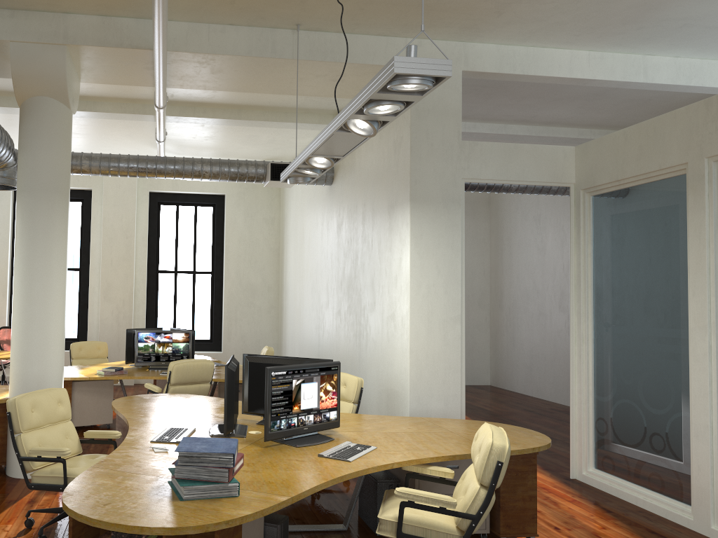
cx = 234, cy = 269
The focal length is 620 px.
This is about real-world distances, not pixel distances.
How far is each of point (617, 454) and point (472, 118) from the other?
16.5 ft

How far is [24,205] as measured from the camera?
6.09 m

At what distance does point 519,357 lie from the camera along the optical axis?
12395 mm

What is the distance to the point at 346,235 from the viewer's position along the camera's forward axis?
8331mm

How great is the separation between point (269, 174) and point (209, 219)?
12443 mm

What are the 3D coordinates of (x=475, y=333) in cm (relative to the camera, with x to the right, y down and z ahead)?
(524, 139, 1351)

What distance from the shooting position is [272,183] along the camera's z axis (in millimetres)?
8799

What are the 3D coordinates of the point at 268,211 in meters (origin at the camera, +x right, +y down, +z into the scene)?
(0.72, -1.20, 13.10)

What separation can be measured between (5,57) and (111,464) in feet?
14.5

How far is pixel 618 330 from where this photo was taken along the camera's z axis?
5882mm

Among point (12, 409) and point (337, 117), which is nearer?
point (337, 117)

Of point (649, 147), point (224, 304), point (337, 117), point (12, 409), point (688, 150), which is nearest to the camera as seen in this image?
point (337, 117)

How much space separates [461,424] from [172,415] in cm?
245

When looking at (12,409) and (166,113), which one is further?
(166,113)

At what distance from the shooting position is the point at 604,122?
909 cm

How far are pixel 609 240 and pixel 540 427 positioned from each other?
393cm

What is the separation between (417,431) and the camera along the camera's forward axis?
492cm

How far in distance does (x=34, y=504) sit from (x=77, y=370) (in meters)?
3.38

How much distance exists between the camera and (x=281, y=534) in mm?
3733

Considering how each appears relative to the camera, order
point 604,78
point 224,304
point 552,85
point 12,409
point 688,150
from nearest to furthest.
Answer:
point 12,409 → point 688,150 → point 604,78 → point 552,85 → point 224,304

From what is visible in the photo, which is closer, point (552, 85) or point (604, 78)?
point (604, 78)

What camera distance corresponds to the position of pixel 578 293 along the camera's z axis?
6353 mm

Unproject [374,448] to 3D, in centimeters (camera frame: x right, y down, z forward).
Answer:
(97, 124, 429)
